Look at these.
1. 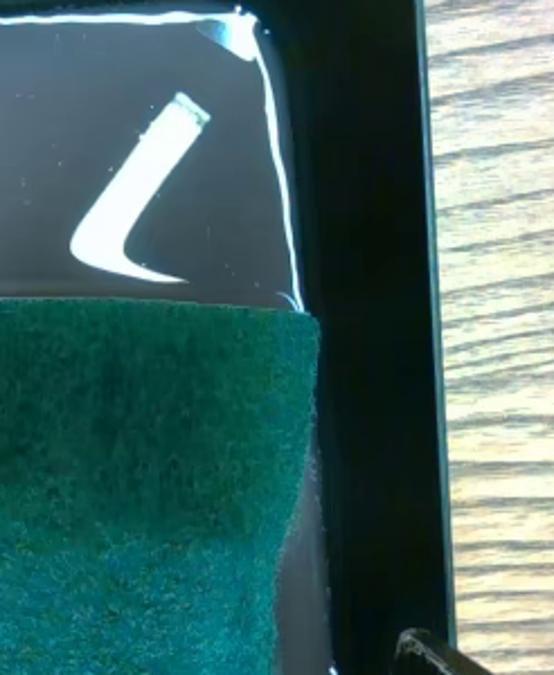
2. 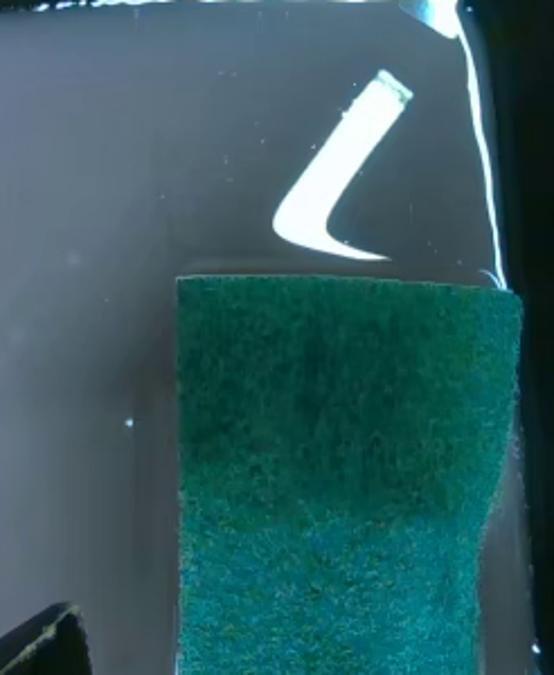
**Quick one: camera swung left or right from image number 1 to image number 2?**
left

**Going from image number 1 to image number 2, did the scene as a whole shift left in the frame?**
no

